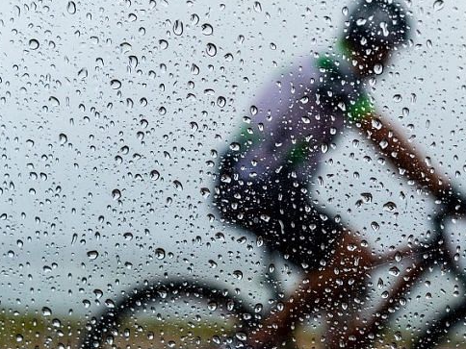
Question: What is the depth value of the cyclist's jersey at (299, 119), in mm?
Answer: 3690mm

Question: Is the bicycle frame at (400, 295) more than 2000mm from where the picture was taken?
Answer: yep

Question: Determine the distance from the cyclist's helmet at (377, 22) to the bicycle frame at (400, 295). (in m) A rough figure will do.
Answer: 0.89m

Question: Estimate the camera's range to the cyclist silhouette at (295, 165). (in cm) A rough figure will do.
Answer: 369cm

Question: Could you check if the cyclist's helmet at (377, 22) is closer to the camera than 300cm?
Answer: nope

